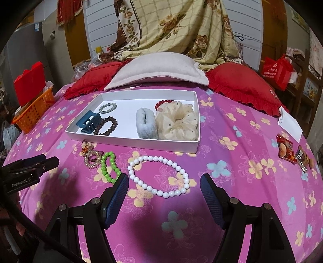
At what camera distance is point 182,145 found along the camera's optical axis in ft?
0.708

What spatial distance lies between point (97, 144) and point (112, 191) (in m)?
0.214

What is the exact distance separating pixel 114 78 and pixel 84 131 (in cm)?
29.6

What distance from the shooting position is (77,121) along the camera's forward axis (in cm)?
30.1

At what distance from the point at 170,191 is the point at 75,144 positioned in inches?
10.45

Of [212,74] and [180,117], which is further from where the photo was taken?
[212,74]

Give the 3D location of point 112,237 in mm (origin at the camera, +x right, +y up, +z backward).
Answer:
(-75, -138, -134)

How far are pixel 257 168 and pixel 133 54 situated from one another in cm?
95.7

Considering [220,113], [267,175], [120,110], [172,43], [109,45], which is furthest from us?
[109,45]

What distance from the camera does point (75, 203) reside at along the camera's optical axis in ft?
0.549

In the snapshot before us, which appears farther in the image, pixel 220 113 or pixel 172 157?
pixel 220 113

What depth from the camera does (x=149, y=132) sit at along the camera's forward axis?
21.6cm

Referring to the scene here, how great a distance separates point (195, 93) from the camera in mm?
325

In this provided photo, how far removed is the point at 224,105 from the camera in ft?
1.108

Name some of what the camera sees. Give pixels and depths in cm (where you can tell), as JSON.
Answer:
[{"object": "small flower charm", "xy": [85, 147], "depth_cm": 24.6}, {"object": "green bead bracelet", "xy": [110, 168]}, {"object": "white shallow box", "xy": [141, 142], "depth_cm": 22.9}, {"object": "pale blue fluffy scrunchie", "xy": [146, 124], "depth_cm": 21.7}, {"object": "gold spiral hair tie", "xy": [92, 159]}, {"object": "pink flowered bedspread", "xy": [232, 129], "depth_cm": 25.8}]

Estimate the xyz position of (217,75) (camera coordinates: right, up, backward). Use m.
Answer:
(0.222, 0.277, -0.418)

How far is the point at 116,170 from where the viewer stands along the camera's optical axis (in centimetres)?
20.6

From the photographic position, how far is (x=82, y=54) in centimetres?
90.6
